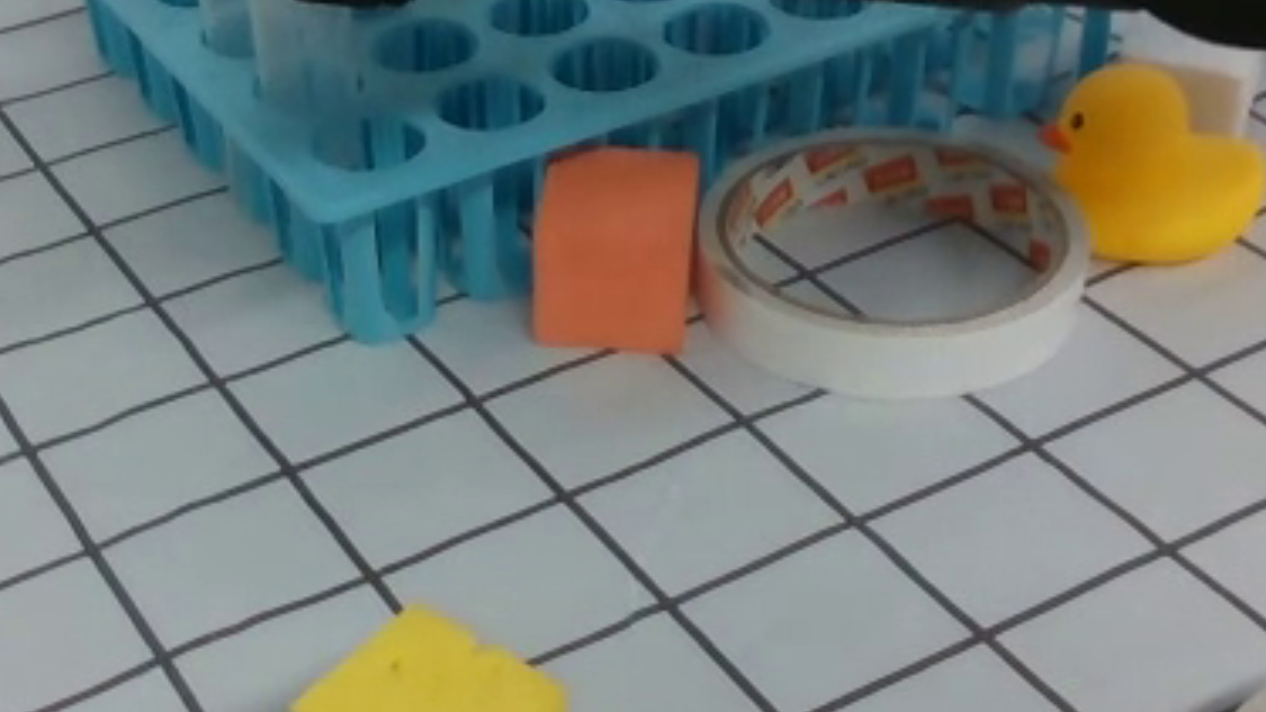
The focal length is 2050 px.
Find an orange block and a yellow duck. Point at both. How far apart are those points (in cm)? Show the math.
Orange block: pixel (612, 251), depth: about 47.9 cm
Yellow duck: pixel (1152, 170), depth: about 50.4 cm
Difference across the image: about 13.5 cm
Depth difference = 50.4 - 47.9 = 2.5 cm
Straight-line distance = sqrt(difference across the image^2 + depth difference^2) = sqrt(13.5^2 + 2.5^2) = 13.7 cm
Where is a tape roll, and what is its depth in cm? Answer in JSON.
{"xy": [889, 258], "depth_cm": 52.3}
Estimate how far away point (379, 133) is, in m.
0.496
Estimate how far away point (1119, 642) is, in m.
0.410
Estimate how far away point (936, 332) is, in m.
0.469
